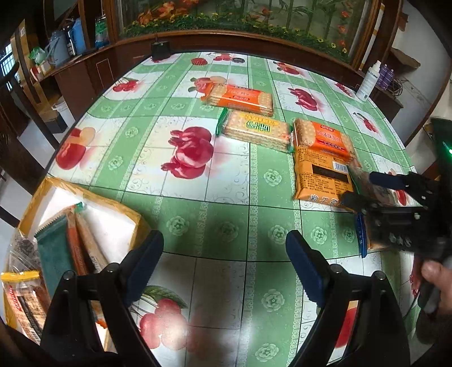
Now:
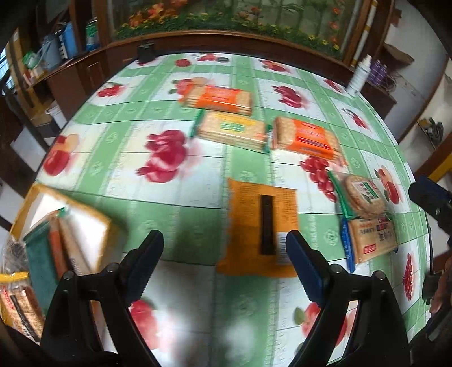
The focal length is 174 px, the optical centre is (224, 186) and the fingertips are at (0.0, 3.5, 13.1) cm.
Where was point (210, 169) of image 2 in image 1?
[237, 167]
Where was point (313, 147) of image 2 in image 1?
[331, 149]
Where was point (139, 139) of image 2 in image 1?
[161, 134]
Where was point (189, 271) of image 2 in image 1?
[219, 267]
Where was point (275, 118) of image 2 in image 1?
[295, 120]
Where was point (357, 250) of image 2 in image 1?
[371, 247]
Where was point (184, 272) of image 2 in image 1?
[214, 268]
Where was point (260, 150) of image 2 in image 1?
[284, 149]
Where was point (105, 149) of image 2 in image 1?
[125, 143]
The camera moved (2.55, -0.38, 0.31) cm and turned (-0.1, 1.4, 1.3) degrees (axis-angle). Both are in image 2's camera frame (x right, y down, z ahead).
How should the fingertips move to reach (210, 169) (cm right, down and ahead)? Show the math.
Same point in image 1: (237, 167)
Lens distortion: small
Without the rotation = (237, 167) rotated by (0.1, -1.4, -1.3) degrees = (232, 166)
Disparity in x = 232 − 210 = 22 px
Pixels from centre = 232 − 224 = 8 px
Depth = (focal length × move right − pixels from centre × move ahead) ÷ disparity = (174 × 2.55 − 8 × 0.31) ÷ 22 = (443.7 − 2.48) ÷ 22 = 441.22 ÷ 22 = 20.1 cm
Right of the camera = (x − centre x) × depth ÷ focal length = (210 − 224) × 20.1 ÷ 174 = -1.6 cm
Down from the camera = (y − centre y) × depth ÷ focal length = (169 − 186) × 20.1 ÷ 174 = -2.0 cm
From the fingertips = (right, down, depth) − fingertips = (-1.6, -2.0, 20.1) − (0.0, 3.5, 13.1) = (-1.6, -5.5, 7.0) cm
Would the fingertips close on that exact spot? no
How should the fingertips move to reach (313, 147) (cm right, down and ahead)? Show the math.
Same point in image 1: (331, 149)
Lens distortion: too large to triangulate
Depth by eye ≈ 20.9 cm
Right of the camera ≈ 12.0 cm
Down from the camera ≈ -5.3 cm
From the fingertips = (right, down, depth) − fingertips = (12.0, -5.3, 20.9) − (0.0, 3.5, 13.1) = (12.0, -8.8, 7.8) cm
Would the fingertips close on that exact spot? no
